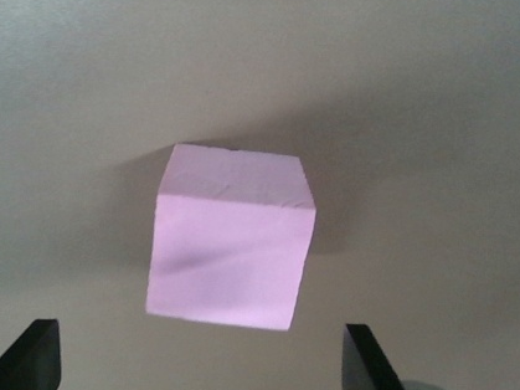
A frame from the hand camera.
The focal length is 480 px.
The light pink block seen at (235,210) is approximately 6 centimetres in width.
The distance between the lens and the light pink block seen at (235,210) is 19 centimetres.
